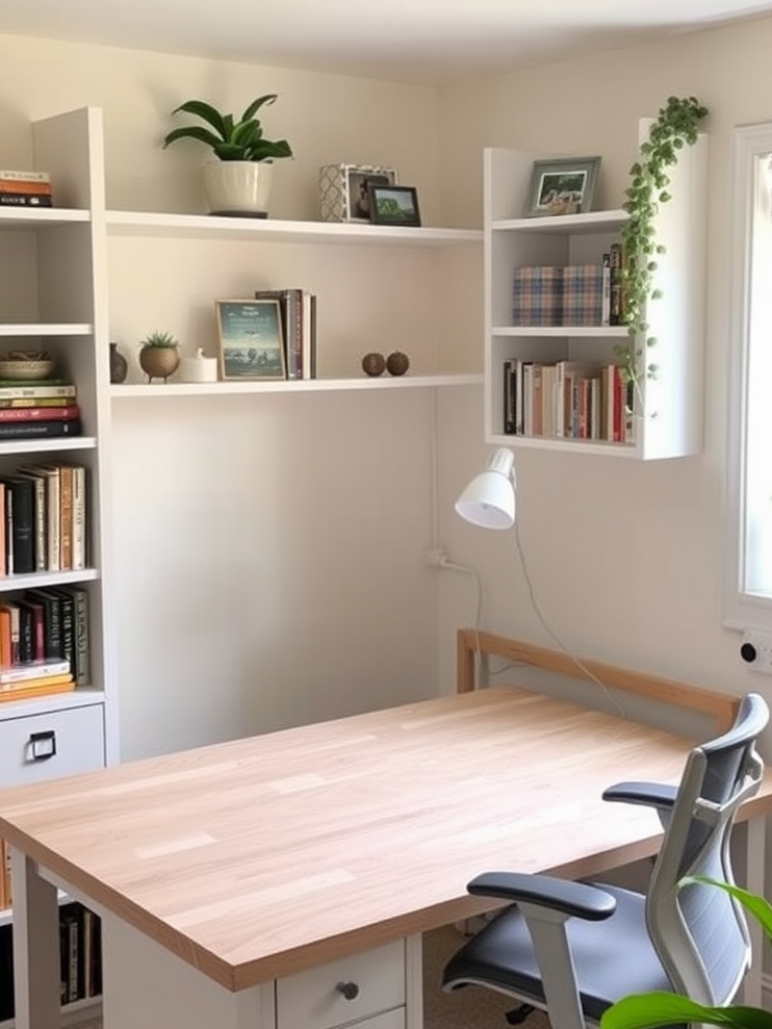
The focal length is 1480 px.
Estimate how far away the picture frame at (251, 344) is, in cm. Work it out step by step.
Endpoints: (251, 299), (251, 381)
Physical size ≈ 21.6 cm
Apparent size = 381 − 299 = 82 px
Distance = focal length × physical size / apparent size = 1480 × 21.6 / 82 = 389.9 cm
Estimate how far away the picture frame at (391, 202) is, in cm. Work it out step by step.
Endpoints: (368, 205), (419, 205)
Physical size ≈ 14.0 cm
Apparent size = 419 − 368 = 51 px
Distance = focal length × physical size / apparent size = 1480 × 14.0 / 51 = 406.3 cm
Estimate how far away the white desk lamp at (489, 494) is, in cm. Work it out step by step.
Endpoints: (498, 448), (498, 531)
Physical size ≈ 19.0 cm
Apparent size = 531 − 448 = 83 px
Distance = focal length × physical size / apparent size = 1480 × 19.0 / 83 = 338.8 cm
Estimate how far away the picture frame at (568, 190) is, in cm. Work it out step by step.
Endpoints: (529, 186), (597, 186)
Physical size ≈ 17.5 cm
Apparent size = 597 − 529 = 68 px
Distance = focal length × physical size / apparent size = 1480 × 17.5 / 68 = 380.9 cm
